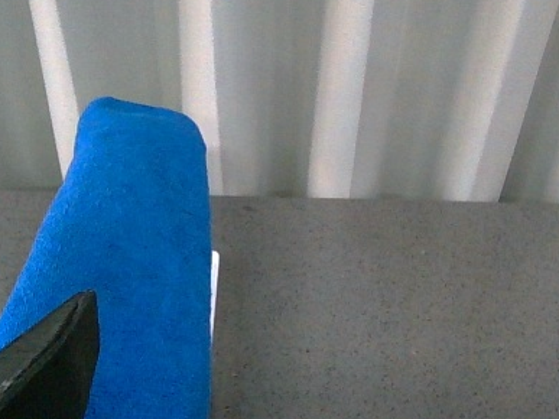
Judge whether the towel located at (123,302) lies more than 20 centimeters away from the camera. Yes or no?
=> Yes.
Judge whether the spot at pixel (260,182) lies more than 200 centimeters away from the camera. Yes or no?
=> No.
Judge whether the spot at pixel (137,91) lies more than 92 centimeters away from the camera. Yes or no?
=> No.
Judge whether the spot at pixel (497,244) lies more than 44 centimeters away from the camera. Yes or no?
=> Yes.
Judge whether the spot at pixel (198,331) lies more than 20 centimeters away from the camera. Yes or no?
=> Yes.
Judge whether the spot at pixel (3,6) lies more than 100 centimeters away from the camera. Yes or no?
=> No.
